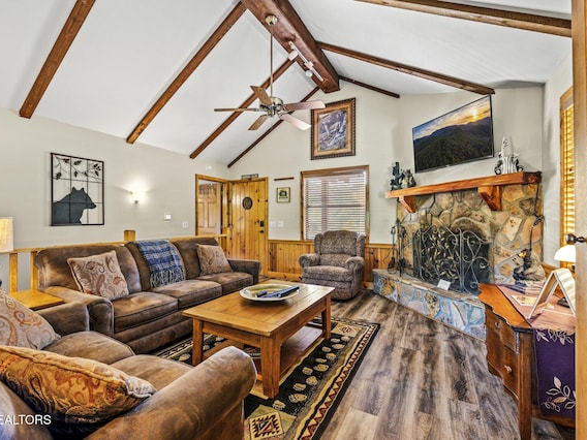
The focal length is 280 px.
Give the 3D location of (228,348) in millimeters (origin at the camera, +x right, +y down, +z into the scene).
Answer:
(-282, 559, 1213)

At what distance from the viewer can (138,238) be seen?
451 centimetres

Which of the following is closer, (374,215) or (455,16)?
(455,16)

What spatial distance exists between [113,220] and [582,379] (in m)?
4.94

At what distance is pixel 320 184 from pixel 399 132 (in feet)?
5.37

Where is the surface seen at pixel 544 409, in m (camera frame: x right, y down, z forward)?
(1.36, 1.03, 1.55)

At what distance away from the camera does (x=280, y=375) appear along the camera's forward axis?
2.07 metres

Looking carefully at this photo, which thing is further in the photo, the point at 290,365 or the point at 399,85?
the point at 399,85

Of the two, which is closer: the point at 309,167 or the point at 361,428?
the point at 361,428

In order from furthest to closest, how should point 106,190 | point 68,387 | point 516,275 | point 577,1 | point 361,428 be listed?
point 106,190, point 516,275, point 361,428, point 577,1, point 68,387

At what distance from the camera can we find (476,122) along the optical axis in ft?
10.9

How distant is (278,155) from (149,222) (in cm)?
280

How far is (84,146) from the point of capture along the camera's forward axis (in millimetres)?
3821

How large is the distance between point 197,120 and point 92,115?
1515mm

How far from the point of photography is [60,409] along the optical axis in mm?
773

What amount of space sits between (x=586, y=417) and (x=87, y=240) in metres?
4.87

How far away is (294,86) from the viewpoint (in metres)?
5.17

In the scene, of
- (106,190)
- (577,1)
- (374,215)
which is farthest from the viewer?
(374,215)

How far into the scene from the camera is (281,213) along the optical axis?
19.2 feet

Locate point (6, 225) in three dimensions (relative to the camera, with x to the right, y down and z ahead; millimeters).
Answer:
(-2281, 46, 2184)

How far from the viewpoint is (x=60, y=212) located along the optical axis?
358 centimetres

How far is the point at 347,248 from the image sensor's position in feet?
15.7

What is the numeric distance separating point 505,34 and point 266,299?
114 inches
